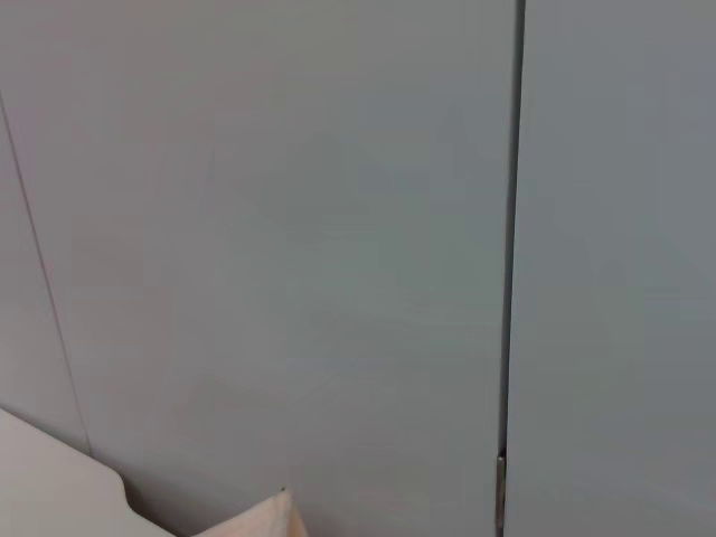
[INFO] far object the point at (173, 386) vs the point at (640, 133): The point at (173, 386).
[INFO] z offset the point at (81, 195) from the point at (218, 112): 10.3 cm.
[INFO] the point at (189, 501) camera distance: 54.4 cm.
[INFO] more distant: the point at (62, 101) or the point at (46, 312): The point at (46, 312).
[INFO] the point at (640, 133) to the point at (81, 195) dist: 37.0 cm.
